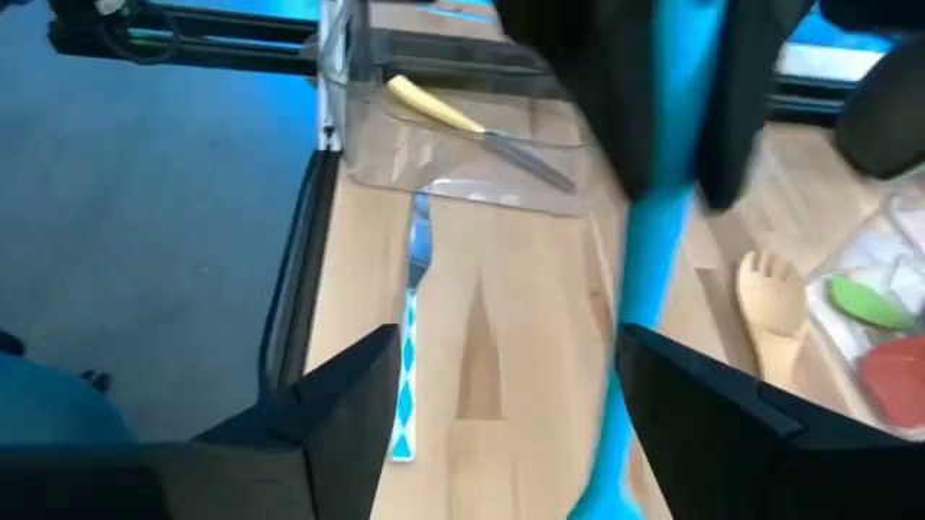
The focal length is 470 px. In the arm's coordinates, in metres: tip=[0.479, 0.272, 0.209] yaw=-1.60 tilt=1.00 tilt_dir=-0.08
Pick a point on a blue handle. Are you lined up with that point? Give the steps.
Blue handle: at (695, 45)
Spot straight below the gripper: (462, 501)
Error right in the picture ≈ 0.033 m
Error up in the picture ≈ 0.043 m
Picture right, in the arm's axes = (cos(yaw), sin(yaw)) = (cos(-1.60), sin(-1.60)) = (-0.029, -1.000)
Picture up, in the arm's axes = (-sin(yaw), cos(yaw)) = (1.000, -0.029)
Move = error right * picture right + error up * picture up = 0.033 * (-0.029, -1.000) + 0.043 * (1.000, -0.029) = (0.042, -0.034) m
Target = tip + move = (0.479, 0.272) + (0.042, -0.034) = (0.521, 0.238) m
Distance to move = sqrt(0.042^2 + (-0.034)^2) = 0.054 m
Lined up (within 0.02 m)? 0.054 >= 0.02, so no
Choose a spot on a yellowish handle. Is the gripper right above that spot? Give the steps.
Yellowish handle: at (412, 94)
Spot straight below the gripper: (462, 501)
Error right in the picture ≈ -0.056 m
Error up in the picture ≈ 0.363 m
Picture right, in the arm's axes = (cos(yaw), sin(yaw)) = (cos(-1.60), sin(-1.60)) = (-0.029, -1.000)
Picture up, in the arm's axes = (-sin(yaw), cos(yaw)) = (1.000, -0.029)
Move = error right * picture right + error up * picture up = -0.056 * (-0.029, -1.000) + 0.363 * (1.000, -0.029) = (0.365, 0.045) m
Target = tip + move = (0.479, 0.272) + (0.365, 0.045) = (0.844, 0.317) m
Distance to move = sqrt(0.365^2 + 0.045^2) = 0.368 m
Lined up (within 0.02 m)? 0.368 >= 0.02, so no
